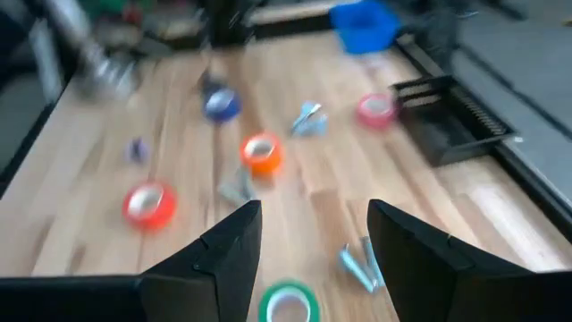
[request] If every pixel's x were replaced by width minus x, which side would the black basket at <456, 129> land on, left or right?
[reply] Left.
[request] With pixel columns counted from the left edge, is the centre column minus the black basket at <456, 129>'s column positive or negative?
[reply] Negative.
